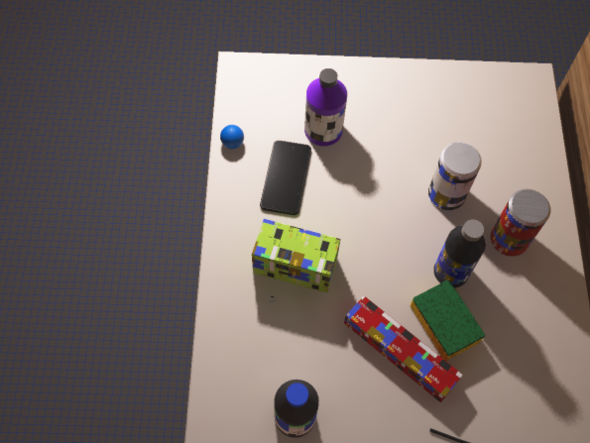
Determine the distance from the spot at pixel (300, 387) to the bottle at (460, 254). Answer in centimetres. No need to be exact. Number only.
32
Tell me the distance between the camera and the box at (403, 349). Answer in centimetres. No need to be exact. Number only.
116
What distance is the spot at pixel (386, 334) from the camera at? Answer in centimetres. No need to be exact. Number only.
117
camera to the bottle at (460, 254) longer than camera to the spot at pixel (304, 147)? Reply YES or NO.
NO
how far away is the can at (454, 175) from the camera in this shot
Answer in centimetres. No need to be exact. Number only.
121
In terms of distance from the camera, does the spot at pixel (479, 341) exceed the spot at pixel (300, 387)? Reply YES or NO.
YES
